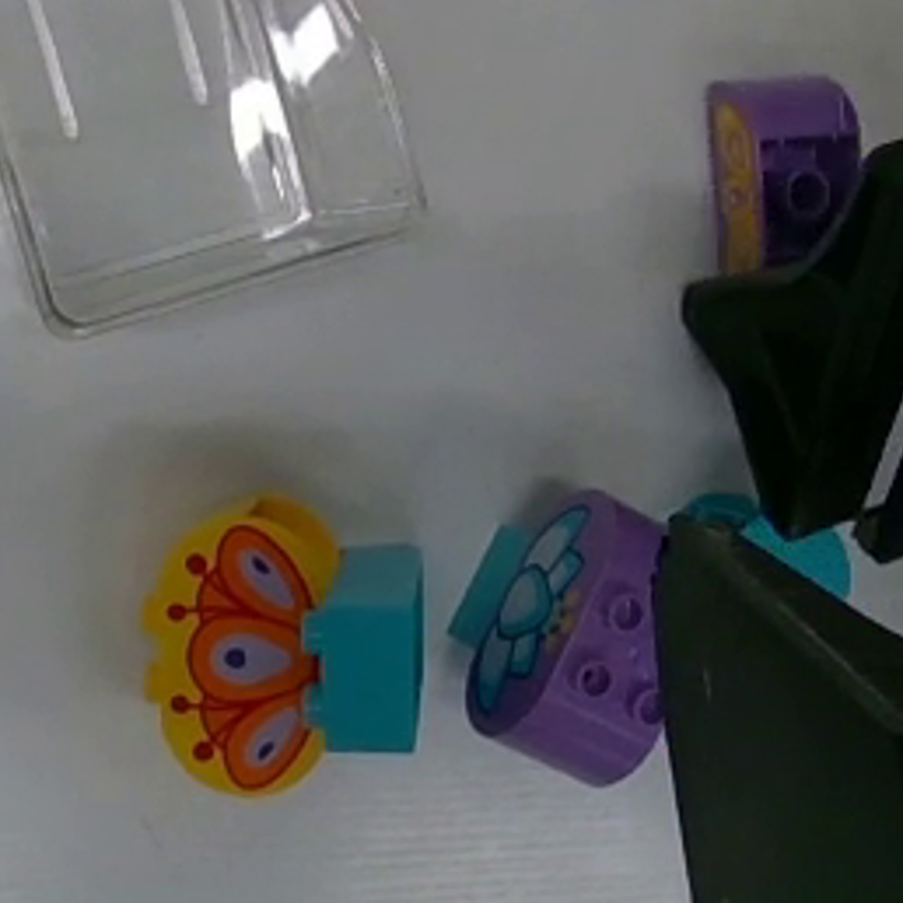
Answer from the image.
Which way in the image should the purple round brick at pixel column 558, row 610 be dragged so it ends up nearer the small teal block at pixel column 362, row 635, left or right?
left
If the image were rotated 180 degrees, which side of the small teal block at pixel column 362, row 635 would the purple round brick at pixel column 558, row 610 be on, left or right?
left
